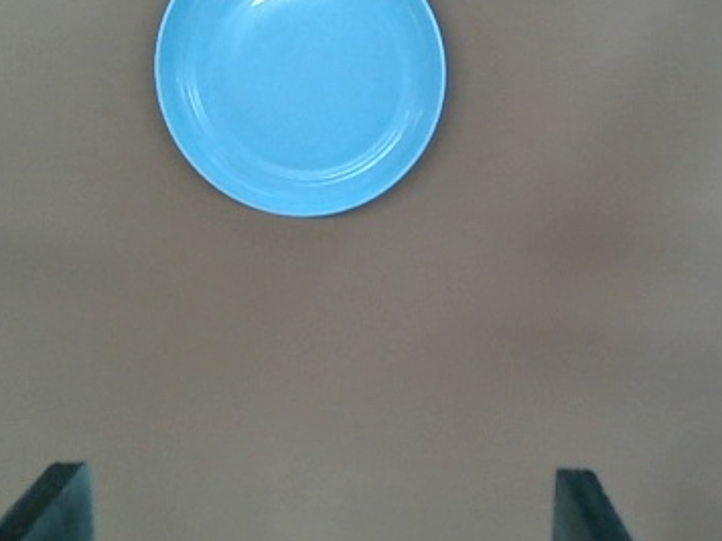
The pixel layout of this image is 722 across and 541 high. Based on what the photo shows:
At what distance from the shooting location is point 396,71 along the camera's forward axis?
0.538m

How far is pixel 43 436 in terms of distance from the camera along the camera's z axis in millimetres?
652

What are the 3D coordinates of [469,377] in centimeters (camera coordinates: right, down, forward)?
(8.4, 8.2, 61.6)

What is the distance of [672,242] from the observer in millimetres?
573

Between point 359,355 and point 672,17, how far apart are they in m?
0.336

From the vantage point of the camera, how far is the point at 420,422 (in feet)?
2.067

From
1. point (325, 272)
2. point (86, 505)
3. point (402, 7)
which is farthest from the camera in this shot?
point (325, 272)

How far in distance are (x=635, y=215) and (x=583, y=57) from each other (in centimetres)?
12.3

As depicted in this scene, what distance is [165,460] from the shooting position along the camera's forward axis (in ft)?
2.144

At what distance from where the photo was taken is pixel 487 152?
1.835 ft

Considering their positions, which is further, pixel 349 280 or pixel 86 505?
pixel 349 280

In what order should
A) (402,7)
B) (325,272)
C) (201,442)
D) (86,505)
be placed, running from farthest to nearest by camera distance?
(201,442), (325,272), (402,7), (86,505)

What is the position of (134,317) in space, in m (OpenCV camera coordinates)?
(-0.174, 0.035, 0.615)

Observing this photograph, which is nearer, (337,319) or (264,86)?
(264,86)

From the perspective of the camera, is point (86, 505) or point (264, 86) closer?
point (86, 505)

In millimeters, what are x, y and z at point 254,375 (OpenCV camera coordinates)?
(-83, 81, 625)

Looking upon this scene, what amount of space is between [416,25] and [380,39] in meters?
0.027

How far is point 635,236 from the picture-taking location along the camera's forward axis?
57.3 centimetres

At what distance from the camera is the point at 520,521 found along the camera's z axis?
654 millimetres

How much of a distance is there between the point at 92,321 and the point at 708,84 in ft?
1.608

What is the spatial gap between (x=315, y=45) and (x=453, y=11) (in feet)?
0.324

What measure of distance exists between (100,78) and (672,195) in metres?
0.422

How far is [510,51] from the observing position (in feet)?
1.758
